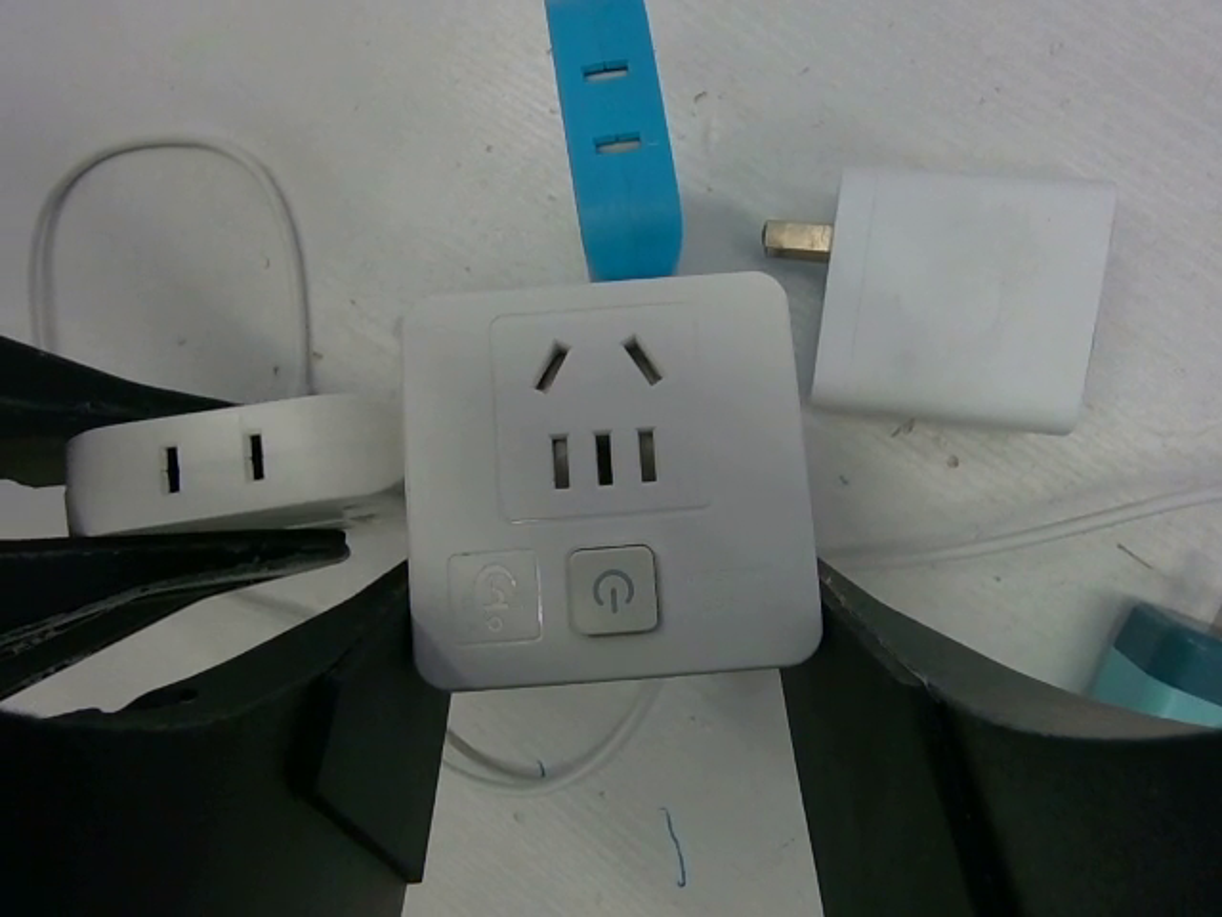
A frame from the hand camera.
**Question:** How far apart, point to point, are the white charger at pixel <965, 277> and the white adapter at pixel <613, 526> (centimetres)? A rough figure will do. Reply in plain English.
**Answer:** About 10cm, straight-line.

